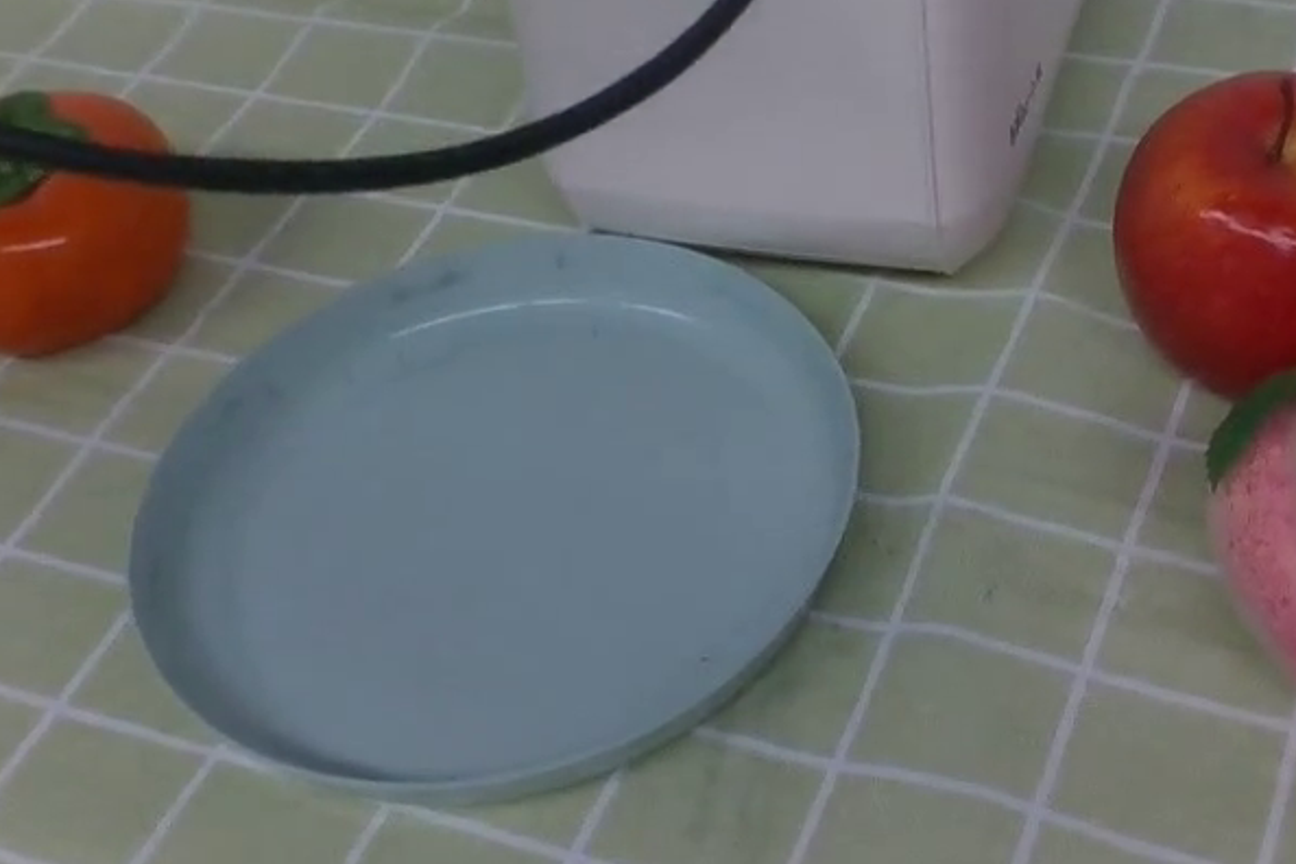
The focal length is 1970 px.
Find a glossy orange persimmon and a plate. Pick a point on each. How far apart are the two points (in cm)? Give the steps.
Glossy orange persimmon: pixel (27, 260), depth ≈ 56.2 cm
Plate: pixel (494, 526), depth ≈ 52.2 cm
Difference across the image ≈ 15.5 cm
Depth difference = 56.2 - 52.2 = 4.0 cm
Total distance = √(difference across the image² + depth difference²) = √(15.5² + 4.0²) = 16.0 cm
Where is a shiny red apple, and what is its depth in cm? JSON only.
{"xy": [1279, 238], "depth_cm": 47.3}
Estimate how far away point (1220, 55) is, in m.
0.63
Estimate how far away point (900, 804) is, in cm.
44.7
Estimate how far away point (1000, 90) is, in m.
0.53
